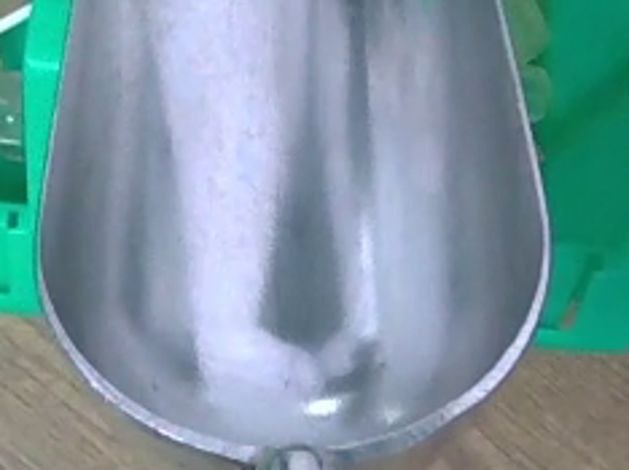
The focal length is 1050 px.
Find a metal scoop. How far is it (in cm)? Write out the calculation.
Pixel: (294, 226)
Edges: (68, 350), (522, 350)
Apparent span = 522 - 68 = 454 px
Real span ≈ 5.0 cm
Depth = focal length × real span / apparent span = 1050 × 5.0 / 454 = 11.6 cm
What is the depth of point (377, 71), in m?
0.137
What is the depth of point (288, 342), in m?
0.115
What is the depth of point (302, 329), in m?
0.116
